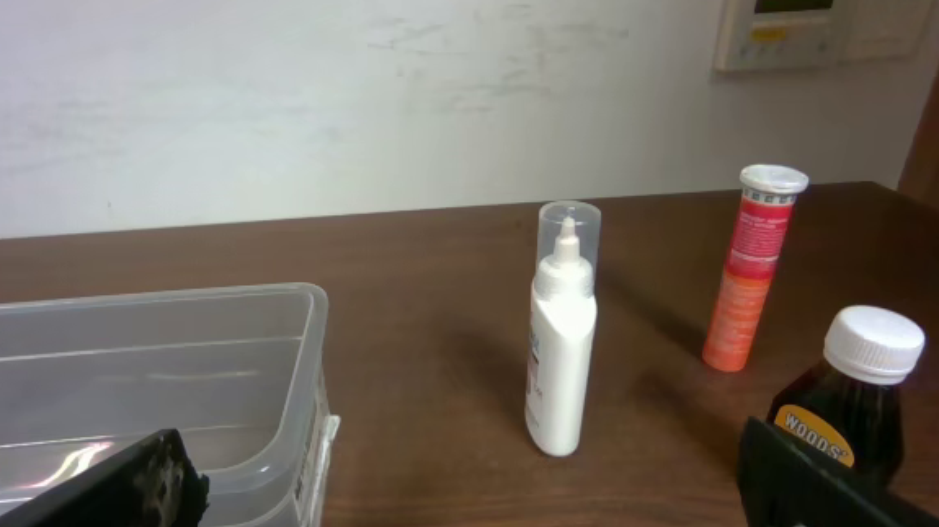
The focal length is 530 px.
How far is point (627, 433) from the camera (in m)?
0.314
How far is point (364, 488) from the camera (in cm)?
28.9
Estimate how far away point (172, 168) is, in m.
0.585
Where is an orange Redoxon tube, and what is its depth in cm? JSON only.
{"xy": [774, 183], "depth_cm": 29.3}
